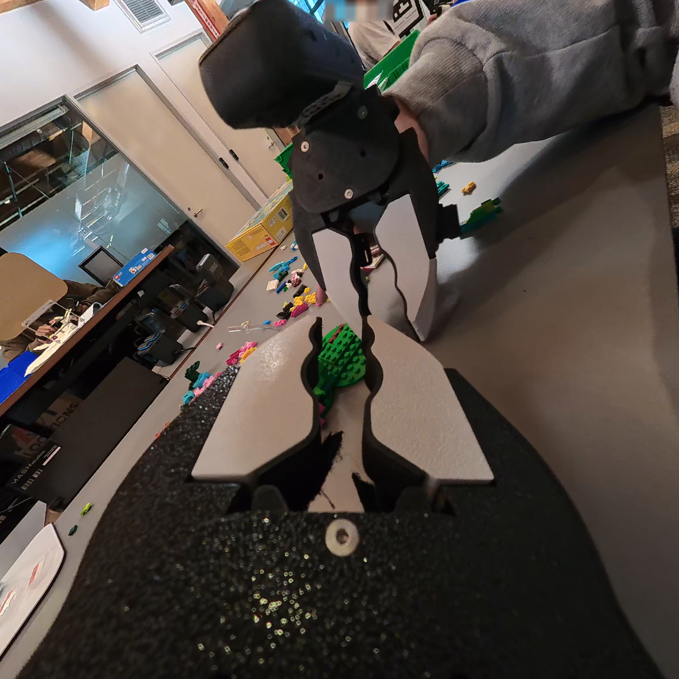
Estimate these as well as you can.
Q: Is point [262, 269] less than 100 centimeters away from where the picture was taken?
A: yep
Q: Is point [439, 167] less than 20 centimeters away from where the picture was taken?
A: nope
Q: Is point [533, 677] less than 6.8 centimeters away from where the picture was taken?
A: yep
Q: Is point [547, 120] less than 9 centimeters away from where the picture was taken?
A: nope
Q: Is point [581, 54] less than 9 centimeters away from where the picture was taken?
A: nope
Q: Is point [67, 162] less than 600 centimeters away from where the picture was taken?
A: yep
